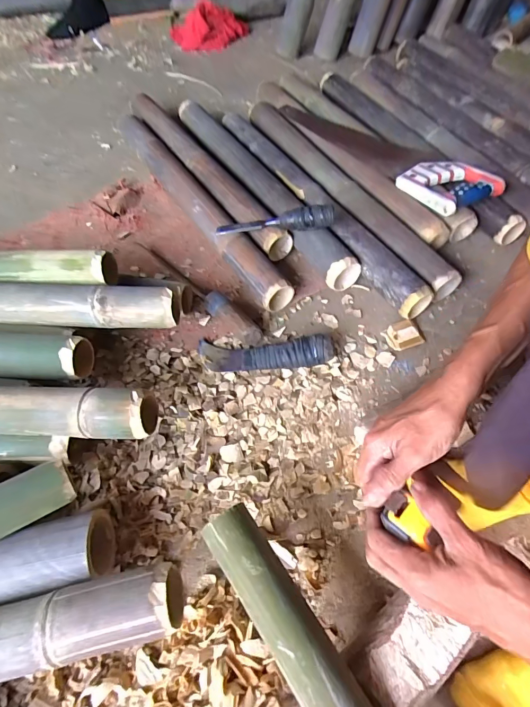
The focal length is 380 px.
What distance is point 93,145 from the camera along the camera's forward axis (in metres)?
0.98

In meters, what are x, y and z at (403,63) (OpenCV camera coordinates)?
(0.325, -0.682, 0.893)

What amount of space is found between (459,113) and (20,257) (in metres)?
0.87

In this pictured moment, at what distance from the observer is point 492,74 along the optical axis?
817 mm

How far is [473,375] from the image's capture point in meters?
0.30

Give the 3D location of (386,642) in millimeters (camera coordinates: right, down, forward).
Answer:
(112, 267, 351)

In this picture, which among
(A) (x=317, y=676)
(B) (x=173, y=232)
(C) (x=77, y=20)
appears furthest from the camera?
(C) (x=77, y=20)

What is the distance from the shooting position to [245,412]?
0.55 m

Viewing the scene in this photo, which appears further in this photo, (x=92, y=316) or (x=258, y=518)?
(x=92, y=316)

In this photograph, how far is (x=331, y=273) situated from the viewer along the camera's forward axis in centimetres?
61.0

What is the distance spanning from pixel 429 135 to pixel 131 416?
0.78m

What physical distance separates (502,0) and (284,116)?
639 mm

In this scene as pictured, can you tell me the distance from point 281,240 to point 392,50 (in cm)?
75.6

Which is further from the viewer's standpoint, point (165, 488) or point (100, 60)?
point (100, 60)

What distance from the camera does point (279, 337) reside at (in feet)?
1.98

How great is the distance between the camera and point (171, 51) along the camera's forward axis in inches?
46.21

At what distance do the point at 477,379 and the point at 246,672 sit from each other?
360 mm

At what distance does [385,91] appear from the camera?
86.9cm

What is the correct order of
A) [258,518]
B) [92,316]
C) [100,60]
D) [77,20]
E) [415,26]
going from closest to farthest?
1. [258,518]
2. [92,316]
3. [415,26]
4. [100,60]
5. [77,20]

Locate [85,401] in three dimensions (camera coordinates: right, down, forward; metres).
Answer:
(-0.203, 0.055, 0.428)

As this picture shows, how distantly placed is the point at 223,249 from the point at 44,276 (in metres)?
0.28

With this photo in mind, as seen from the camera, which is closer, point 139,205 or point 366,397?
point 366,397

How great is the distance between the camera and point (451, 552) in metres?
0.26
